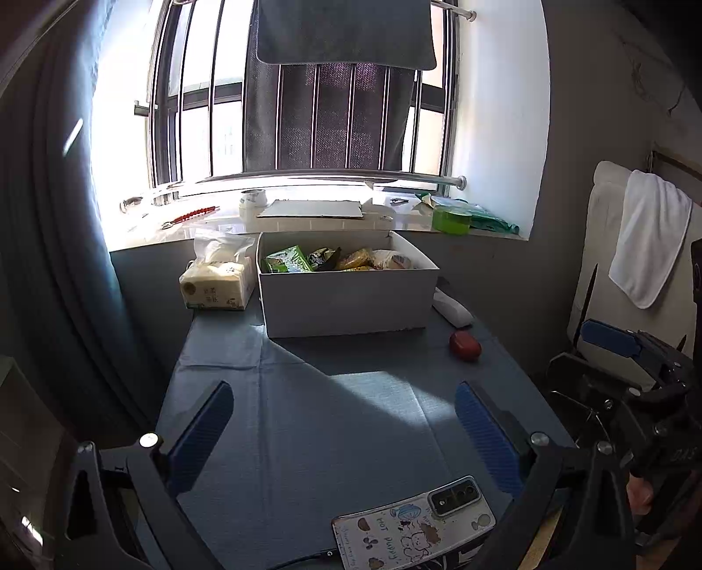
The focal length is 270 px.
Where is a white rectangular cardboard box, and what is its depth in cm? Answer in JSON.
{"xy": [323, 303], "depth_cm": 41.6}
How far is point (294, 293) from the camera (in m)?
0.398
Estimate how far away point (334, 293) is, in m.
0.409
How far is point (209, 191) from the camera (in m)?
0.935
